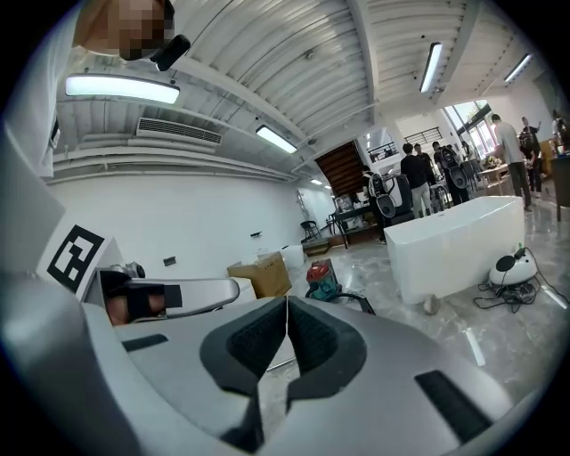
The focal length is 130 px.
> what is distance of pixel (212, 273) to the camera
Around 202 cm
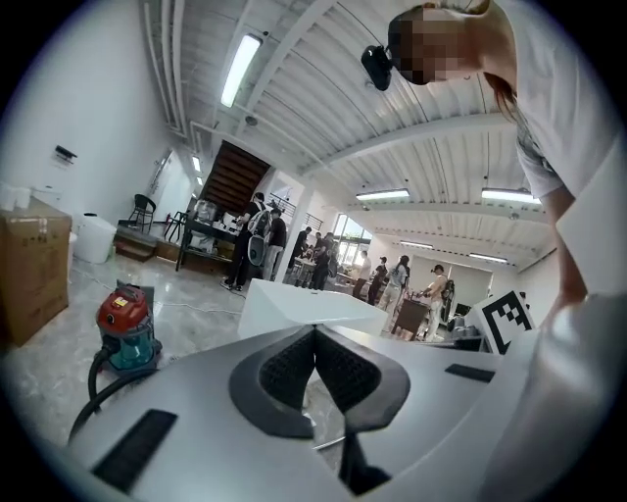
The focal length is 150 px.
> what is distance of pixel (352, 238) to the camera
Around 494 cm
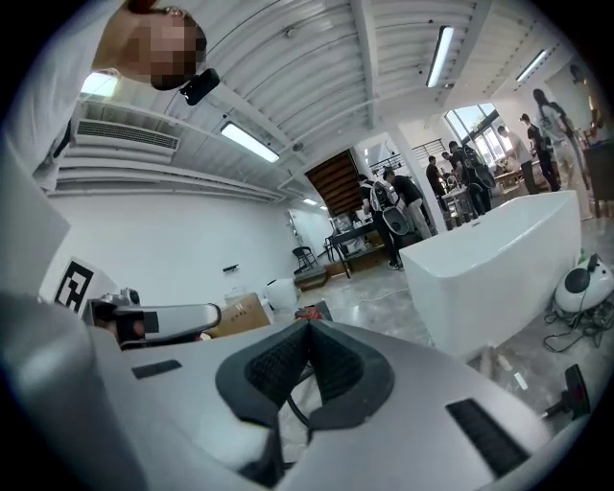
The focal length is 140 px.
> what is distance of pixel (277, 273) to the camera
Around 338 cm
